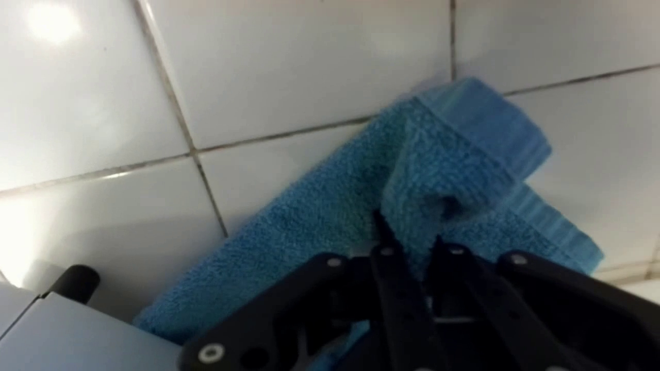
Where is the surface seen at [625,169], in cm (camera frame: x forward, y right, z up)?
(18.5, 14.3, 0.9)

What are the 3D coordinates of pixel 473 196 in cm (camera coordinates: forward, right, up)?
(14.1, 5.3, -0.3)

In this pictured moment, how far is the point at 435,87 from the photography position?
15.6cm

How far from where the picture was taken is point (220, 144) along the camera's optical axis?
16.2 cm

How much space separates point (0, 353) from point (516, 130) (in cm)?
20.9

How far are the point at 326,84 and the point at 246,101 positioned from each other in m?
0.033

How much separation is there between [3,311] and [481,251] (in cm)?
19.8

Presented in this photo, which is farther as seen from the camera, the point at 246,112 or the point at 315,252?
the point at 315,252

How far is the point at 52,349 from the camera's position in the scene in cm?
14.8

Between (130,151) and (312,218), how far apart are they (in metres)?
0.083

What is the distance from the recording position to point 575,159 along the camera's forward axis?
7.11 inches

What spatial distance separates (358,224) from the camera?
6.84 inches

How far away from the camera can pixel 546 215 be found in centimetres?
17.4

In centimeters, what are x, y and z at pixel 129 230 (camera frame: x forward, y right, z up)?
(18.0, -9.7, -2.0)

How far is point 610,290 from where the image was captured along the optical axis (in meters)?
0.104

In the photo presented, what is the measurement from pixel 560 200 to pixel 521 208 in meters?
0.037

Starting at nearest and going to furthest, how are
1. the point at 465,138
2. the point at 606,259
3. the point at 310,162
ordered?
1. the point at 465,138
2. the point at 310,162
3. the point at 606,259

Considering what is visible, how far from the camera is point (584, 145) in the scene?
0.177 meters

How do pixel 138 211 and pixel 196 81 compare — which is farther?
pixel 138 211

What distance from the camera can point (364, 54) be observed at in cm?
14.8

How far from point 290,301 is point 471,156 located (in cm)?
8.6

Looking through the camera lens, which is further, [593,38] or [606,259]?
[606,259]

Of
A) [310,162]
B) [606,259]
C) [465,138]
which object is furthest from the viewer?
[606,259]
